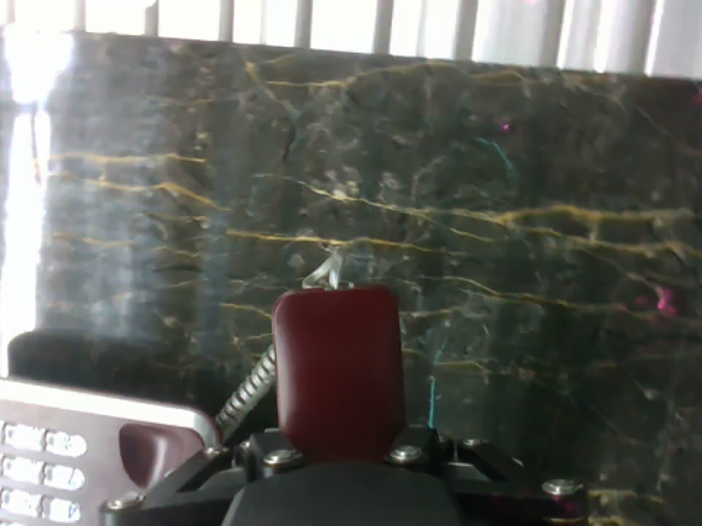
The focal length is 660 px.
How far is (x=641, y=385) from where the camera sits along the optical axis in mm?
326

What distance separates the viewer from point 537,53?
305 mm

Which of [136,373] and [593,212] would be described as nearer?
[593,212]

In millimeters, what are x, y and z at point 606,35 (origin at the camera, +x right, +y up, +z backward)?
(116, 103, -299)

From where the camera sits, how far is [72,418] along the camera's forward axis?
33.8 centimetres

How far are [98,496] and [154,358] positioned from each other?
7.4 centimetres

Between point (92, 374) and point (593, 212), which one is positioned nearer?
point (593, 212)

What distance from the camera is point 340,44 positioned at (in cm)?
32.0

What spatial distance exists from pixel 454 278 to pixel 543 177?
0.213ft

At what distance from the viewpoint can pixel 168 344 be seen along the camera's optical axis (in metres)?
0.366

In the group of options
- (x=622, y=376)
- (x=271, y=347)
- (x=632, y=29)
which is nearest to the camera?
(x=632, y=29)

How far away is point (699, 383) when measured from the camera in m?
0.321

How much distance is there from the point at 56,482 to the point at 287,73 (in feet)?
0.784

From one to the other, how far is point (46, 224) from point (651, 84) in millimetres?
315

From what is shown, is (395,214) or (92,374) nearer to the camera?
(395,214)

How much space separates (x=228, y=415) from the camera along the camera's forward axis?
0.364 metres

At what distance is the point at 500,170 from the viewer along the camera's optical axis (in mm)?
317

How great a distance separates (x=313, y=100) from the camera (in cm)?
32.6

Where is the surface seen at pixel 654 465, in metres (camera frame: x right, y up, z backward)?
(0.152, -0.102, -0.334)

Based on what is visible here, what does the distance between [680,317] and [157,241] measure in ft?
0.874

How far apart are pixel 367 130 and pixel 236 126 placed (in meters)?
0.068

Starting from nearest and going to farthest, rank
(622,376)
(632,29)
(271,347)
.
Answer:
(632,29), (622,376), (271,347)

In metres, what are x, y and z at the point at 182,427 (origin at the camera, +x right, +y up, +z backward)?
(-0.084, -0.081, -0.329)
